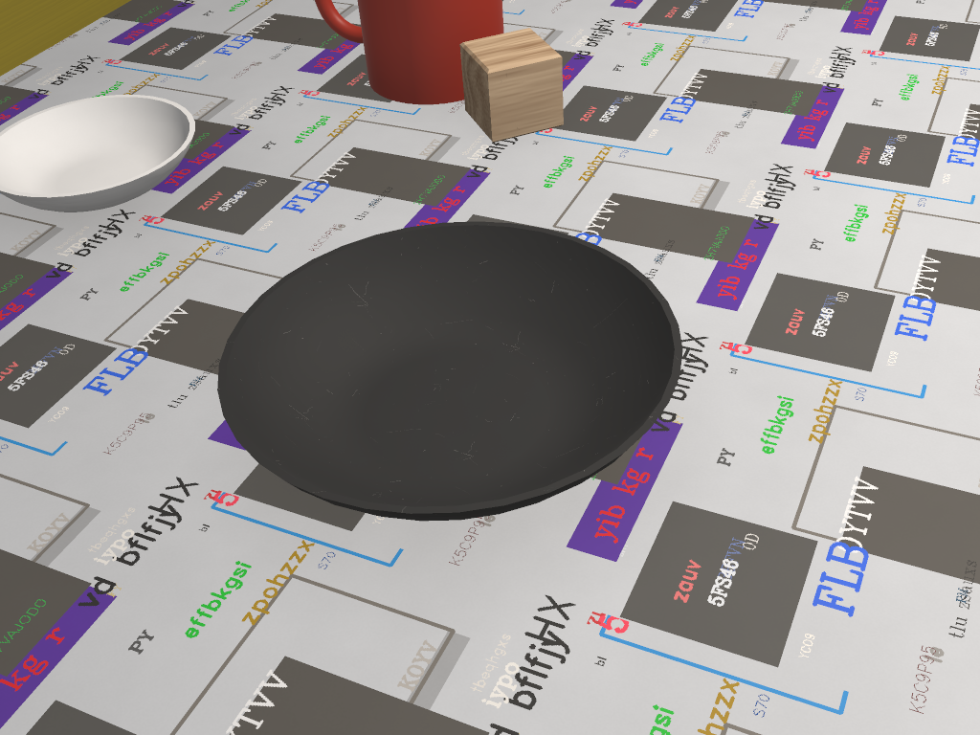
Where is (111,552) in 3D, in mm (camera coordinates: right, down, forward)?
(-135, 66, 404)

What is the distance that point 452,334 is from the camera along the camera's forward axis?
19.02 inches

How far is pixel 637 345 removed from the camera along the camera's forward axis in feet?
1.446

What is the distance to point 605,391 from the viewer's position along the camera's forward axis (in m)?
0.439

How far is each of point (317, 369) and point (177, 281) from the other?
0.117 m

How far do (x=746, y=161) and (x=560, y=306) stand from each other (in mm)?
176

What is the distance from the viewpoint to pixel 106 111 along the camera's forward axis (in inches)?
25.24

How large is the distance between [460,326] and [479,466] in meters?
0.084

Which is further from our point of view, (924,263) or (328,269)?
(924,263)

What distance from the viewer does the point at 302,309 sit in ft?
1.536

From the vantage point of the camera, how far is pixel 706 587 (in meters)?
0.375

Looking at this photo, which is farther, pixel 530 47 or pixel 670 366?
pixel 530 47

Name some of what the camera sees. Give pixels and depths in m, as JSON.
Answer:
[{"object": "block", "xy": [512, 84], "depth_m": 0.605}]

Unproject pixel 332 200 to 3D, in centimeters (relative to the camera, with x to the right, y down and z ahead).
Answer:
(-8.2, -8.7, 58.6)

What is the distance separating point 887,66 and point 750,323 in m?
0.272

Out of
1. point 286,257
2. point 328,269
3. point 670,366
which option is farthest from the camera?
point 286,257

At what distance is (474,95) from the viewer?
0.629 m

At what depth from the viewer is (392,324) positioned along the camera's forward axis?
48.3cm
